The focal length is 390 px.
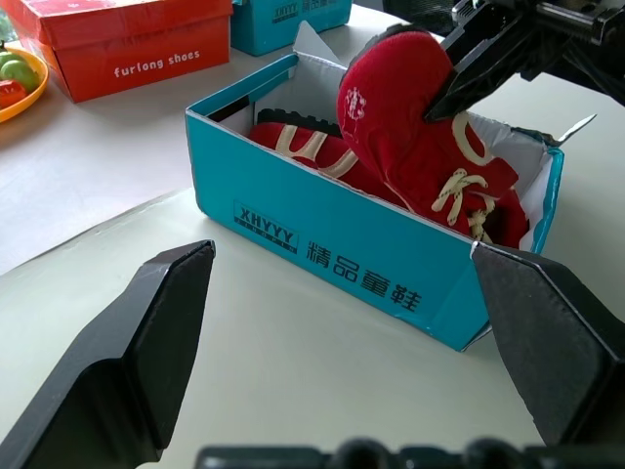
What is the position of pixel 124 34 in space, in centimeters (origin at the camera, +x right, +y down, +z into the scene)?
(-18.6, -20.1, 38.2)

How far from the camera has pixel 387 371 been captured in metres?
0.227

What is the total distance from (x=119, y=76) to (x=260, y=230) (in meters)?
0.276

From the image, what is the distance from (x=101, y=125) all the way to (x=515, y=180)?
0.371 metres

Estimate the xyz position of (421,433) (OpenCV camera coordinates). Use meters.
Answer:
(0.059, 0.106, 0.204)

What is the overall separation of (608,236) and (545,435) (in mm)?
333

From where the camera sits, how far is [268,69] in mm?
294

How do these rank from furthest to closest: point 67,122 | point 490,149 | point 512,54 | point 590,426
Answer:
point 67,122 → point 490,149 → point 512,54 → point 590,426

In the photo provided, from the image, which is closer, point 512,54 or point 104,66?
point 512,54

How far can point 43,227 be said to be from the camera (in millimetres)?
284

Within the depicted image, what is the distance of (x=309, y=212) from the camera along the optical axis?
23.2 cm

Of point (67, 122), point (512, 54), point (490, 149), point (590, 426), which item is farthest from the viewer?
point (67, 122)

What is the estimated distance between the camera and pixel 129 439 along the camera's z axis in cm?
6.5

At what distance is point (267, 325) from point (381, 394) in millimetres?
79

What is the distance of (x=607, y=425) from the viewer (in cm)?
6.1

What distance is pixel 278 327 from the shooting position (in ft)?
0.795

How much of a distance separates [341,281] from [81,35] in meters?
0.334

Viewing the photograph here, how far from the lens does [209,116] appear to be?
0.850ft

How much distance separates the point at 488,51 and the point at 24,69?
427 mm

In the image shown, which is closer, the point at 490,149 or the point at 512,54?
the point at 512,54

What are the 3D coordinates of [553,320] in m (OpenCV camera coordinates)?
(0.044, 0.016, 0.069)

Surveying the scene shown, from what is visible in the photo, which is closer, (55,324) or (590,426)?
(590,426)

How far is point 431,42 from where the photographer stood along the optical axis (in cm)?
19.8
